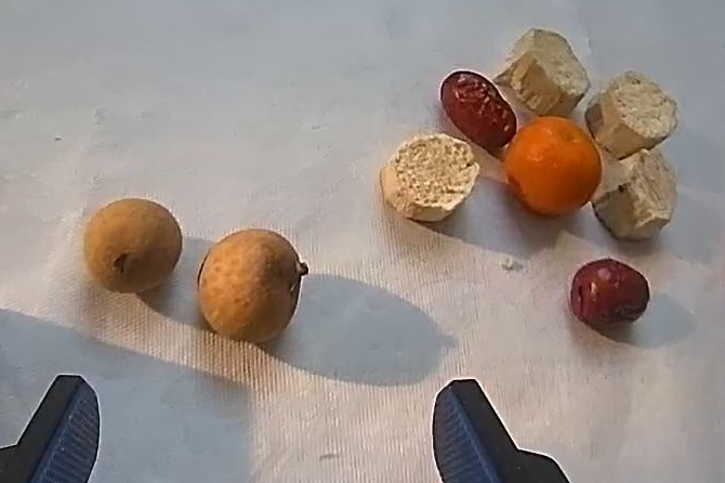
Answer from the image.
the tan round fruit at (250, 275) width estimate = 1 inch
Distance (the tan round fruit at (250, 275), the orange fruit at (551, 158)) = 4 inches
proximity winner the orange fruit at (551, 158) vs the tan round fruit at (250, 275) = The tan round fruit
